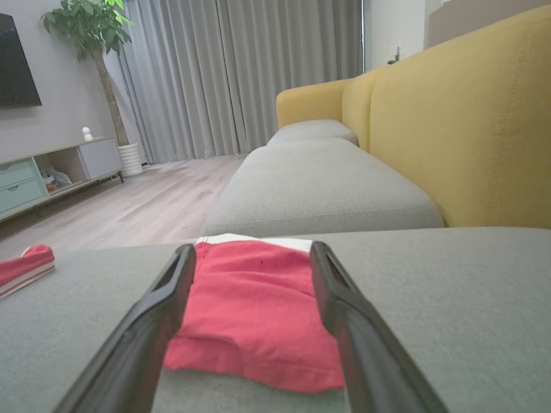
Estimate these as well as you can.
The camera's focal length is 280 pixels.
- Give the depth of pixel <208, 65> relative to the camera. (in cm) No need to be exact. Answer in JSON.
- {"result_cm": 350}
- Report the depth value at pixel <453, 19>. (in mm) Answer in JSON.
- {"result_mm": 1297}
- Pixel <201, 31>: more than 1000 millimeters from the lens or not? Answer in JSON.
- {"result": true}
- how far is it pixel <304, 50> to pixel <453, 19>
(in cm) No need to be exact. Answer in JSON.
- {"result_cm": 233}
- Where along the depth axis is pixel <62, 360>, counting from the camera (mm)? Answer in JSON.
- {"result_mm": 237}
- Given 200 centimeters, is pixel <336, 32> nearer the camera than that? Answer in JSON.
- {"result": false}
